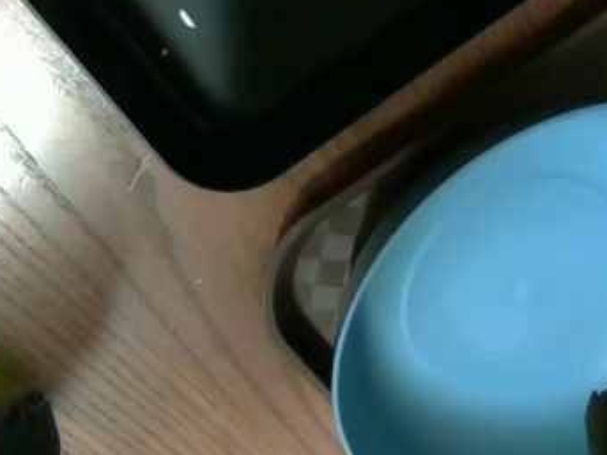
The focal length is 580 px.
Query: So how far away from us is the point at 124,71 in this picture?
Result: 0.187 m
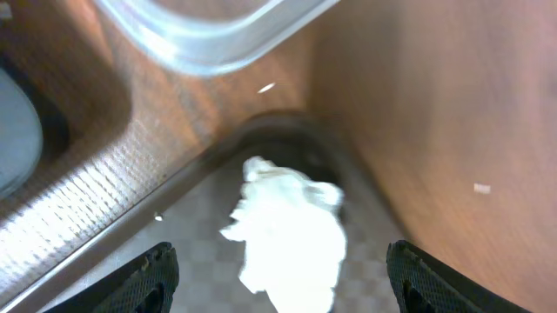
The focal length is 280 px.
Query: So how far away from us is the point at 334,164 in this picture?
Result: 0.178 m
